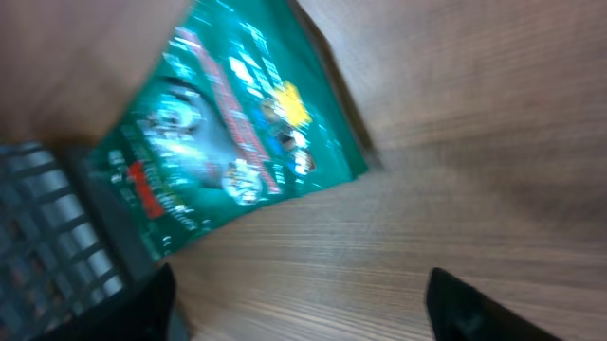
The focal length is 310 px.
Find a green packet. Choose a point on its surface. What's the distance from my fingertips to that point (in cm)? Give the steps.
Where the fingertips would meet: pixel (299, 282), depth ~ 9.5 cm
Green packet: pixel (230, 141), depth ~ 19.3 cm
Ahead = object depth - fingertip depth = 19.3 - 9.5 = 9.8 cm
Right of the fingertips ~ -4.3 cm
Down from the fingertips ~ -5.2 cm
Straight-line distance = sqrt(ahead**2 + right**2 + down**2) = sqrt(9.8**2 + (-4.3)**2 + (-5.2)**2) = 11.9 cm
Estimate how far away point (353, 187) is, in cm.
18.2
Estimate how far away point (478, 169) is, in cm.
14.0
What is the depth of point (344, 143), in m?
0.16
